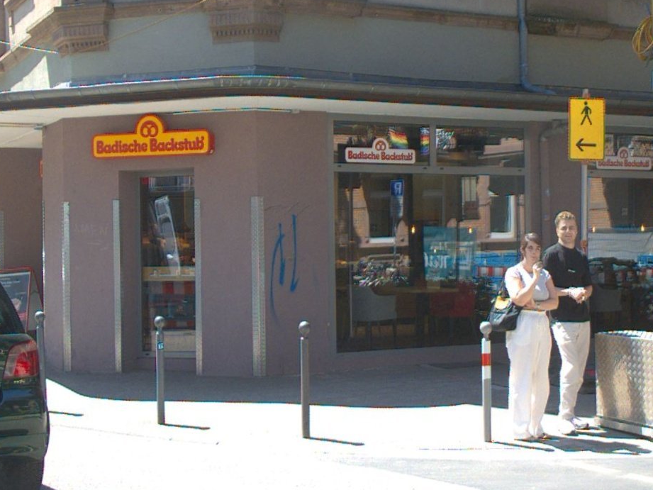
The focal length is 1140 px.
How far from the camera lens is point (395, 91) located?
14.4 metres

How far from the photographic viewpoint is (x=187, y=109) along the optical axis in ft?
42.7

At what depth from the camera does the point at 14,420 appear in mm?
6355

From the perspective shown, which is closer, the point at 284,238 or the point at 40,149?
the point at 284,238

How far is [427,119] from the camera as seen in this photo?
47.6 feet

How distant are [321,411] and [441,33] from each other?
588 centimetres

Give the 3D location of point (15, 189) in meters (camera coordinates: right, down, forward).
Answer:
(-4.86, -0.83, 17.85)

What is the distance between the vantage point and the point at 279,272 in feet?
44.8

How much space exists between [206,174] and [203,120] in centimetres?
62

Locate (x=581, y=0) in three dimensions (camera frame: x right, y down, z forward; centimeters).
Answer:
(350, -320, 1572)

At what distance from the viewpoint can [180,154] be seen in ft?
44.9

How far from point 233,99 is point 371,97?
5.20ft

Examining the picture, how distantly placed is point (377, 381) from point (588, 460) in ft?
14.5

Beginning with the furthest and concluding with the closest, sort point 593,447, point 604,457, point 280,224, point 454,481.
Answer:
point 280,224, point 593,447, point 604,457, point 454,481

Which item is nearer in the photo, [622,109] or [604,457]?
[604,457]

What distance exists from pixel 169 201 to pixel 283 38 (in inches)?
328

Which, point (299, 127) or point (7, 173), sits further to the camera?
point (7, 173)

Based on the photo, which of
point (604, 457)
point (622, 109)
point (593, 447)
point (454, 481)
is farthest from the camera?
point (622, 109)

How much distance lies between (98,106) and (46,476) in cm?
679

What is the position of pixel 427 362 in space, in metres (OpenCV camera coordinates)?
(1.27, 1.41, 14.40)

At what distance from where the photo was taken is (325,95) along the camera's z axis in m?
12.7

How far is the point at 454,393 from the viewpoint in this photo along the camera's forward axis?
466 inches

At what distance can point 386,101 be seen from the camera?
1310cm
